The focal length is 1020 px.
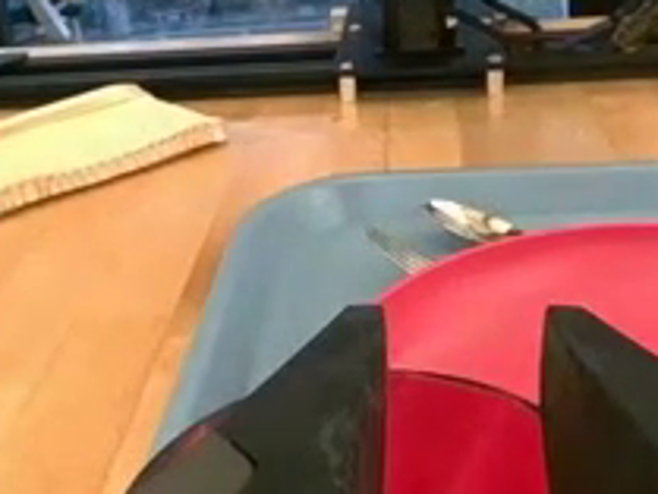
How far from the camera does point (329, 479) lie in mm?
69

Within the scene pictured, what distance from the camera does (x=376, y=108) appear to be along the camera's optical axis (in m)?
0.79

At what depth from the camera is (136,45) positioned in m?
0.91

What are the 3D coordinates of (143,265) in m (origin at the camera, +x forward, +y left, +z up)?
(0.577, 0.103, -0.010)

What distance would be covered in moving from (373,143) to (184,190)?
141mm

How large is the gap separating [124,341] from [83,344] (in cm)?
2.1

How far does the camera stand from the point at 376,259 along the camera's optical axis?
0.54 meters

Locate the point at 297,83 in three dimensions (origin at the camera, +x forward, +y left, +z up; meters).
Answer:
(0.830, 0.025, 0.135)

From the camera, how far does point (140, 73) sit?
2.818 ft

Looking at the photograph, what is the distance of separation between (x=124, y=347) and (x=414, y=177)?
0.18m

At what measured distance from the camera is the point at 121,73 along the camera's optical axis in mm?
865

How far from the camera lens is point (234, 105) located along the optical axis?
823 mm

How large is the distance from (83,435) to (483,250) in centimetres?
18.6

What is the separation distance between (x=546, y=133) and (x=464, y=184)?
0.557 feet

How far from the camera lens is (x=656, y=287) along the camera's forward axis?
0.43 m

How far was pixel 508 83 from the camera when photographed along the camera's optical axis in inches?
32.11

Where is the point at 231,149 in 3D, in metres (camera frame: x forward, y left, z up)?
(0.734, 0.070, 0.071)
